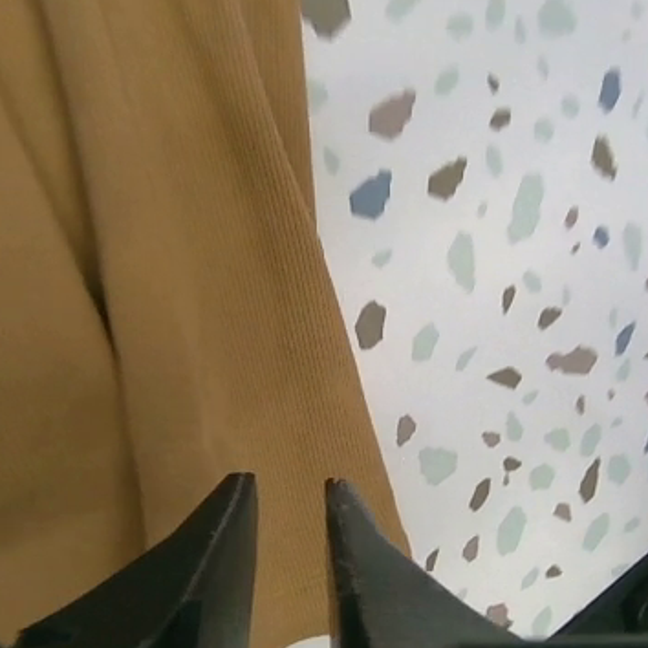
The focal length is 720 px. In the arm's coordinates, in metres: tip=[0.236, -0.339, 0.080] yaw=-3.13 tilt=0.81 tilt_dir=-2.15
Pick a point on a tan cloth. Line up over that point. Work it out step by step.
Tan cloth: pixel (33, 302)
Spot straight below the gripper: (202, 433)
Offset right in the image ≈ -0.040 m
Offset up in the image ≈ 0.036 m
Image right, in the arm's axes = (cos(yaw), sin(yaw)) = (cos(-3.13), sin(-3.13)) = (-1.000, -0.012)
Image up, in the arm's axes = (-sin(yaw), cos(yaw)) = (0.012, -1.000)
Move = offset right * image right + offset up * image up = -0.040 * (-1.000, -0.012) + 0.036 * (0.012, -1.000) = (0.040, -0.036) m
New position = tip + move = (0.236, -0.339) + (0.040, -0.036) = (0.276, -0.375) m
Length of the move = sqrt(0.040^2 + (-0.036)^2) = 0.054 m
Already lined up (within 0.02 m)? 0.054 >= 0.02, so no
